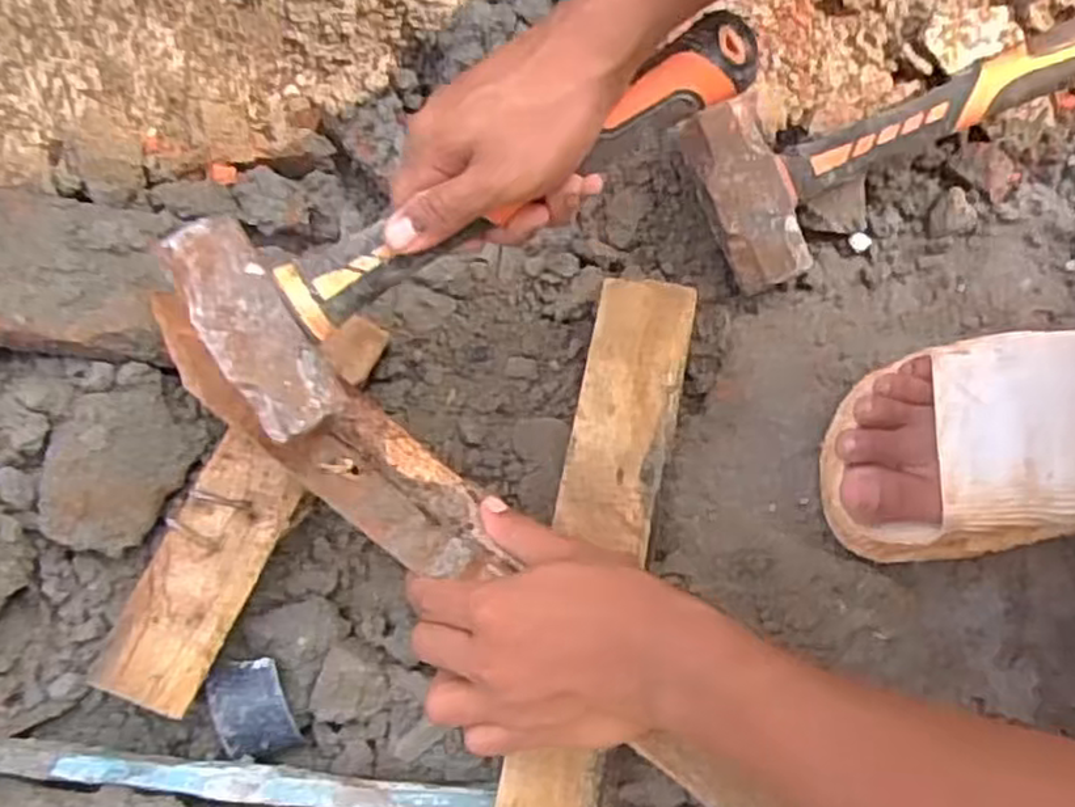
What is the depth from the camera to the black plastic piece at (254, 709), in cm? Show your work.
Edge pixels: (234, 661), (270, 760)
True span across the view ≈ 6.1 cm
Apparent span = √((270 − 234)² + (760 − 661)²) = 105 px
Focal length ≈ 890 px
Distance = focal length × true span / apparent span = 890 × 6.1 / 105 = 51.7 cm
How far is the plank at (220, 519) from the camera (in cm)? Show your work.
Edge pixels: (359, 317), (142, 708)
True span across the view ≈ 26.4 cm
Apparent span = √((359 − 142)² + (708 − 317)²) = 447 px
Distance = focal length × true span / apparent span = 890 × 26.4 / 447 = 52.6 cm
